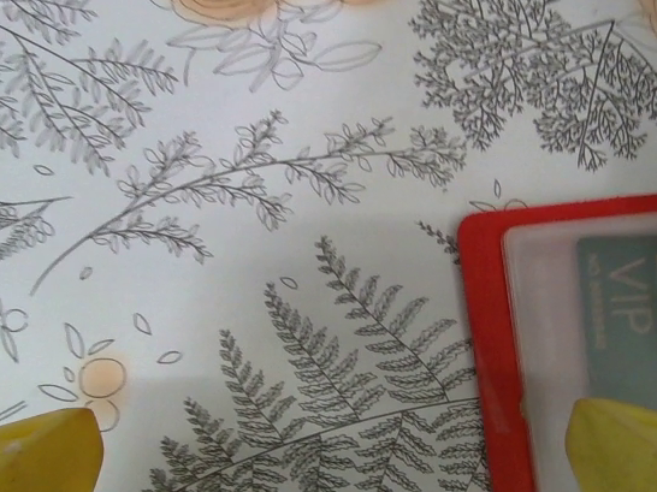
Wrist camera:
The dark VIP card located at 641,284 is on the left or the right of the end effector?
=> right
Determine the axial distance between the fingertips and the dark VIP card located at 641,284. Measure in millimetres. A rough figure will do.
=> 38
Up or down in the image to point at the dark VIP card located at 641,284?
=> up
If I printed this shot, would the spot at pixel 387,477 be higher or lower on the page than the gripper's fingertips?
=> lower
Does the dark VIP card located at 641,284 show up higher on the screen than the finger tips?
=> yes
